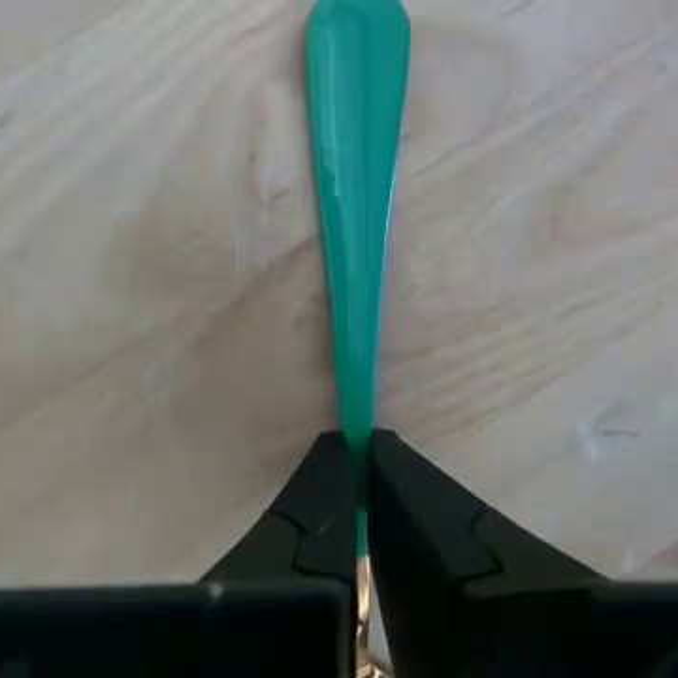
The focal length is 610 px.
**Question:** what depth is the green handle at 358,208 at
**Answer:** 3.7 inches

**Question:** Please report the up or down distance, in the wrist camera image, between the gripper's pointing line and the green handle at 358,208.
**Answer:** 1.7 inches up

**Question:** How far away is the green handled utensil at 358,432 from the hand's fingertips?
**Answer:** 0.4 inches

